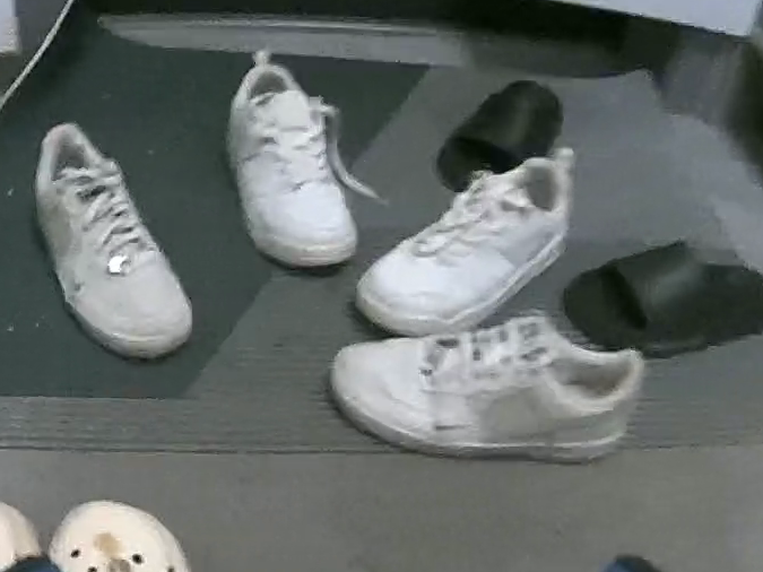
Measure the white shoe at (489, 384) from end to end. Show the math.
Physical size ≈ 27.5 cm
Opposite edges: (331, 376), (639, 392)
Apparent size = √((639 − 331)² + (392 − 376)²) = 308 px
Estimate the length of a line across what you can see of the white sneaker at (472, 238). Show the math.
Physical size ≈ 11.3 cm
Opposite edges: (447, 209), (517, 289)
Apparent size = √((517 − 447)² + (289 − 209)²) = 106 px
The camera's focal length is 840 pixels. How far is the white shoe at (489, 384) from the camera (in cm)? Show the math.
Distance = focal length × physical size ÷ apparent size = 840 × 27.5 ÷ 308 = 75.0 cm
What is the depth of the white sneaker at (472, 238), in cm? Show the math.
Distance = focal length × physical size ÷ apparent size = 840 × 11.3 ÷ 106 = 89.5 cm
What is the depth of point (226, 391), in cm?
77.1
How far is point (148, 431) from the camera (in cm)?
73.4
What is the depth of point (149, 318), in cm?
76.3
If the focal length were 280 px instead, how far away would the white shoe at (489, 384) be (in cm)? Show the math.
Distance = focal length × physical size ÷ apparent size = 280 × 27.5 ÷ 308 = 25.0 cm
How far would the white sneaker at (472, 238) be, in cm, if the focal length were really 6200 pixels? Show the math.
Distance = focal length × physical size ÷ apparent size = 6200 × 11.3 ÷ 106 = 660.9 cm
